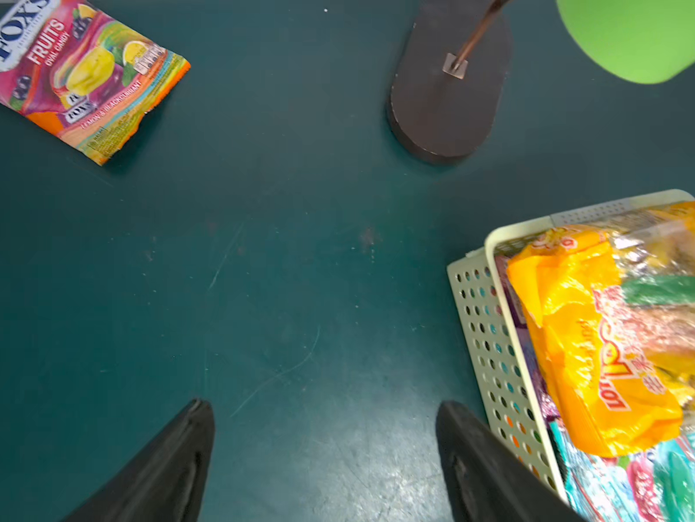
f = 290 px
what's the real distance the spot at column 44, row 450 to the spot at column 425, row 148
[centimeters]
Roughly 42.9 cm
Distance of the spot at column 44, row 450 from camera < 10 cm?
No
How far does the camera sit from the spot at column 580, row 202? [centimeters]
Roughly 35.4 cm
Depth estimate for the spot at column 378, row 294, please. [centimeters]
Roughly 29.7 cm
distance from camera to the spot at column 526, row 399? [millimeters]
Roughly 229 mm
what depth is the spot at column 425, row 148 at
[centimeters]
Roughly 31.1 cm
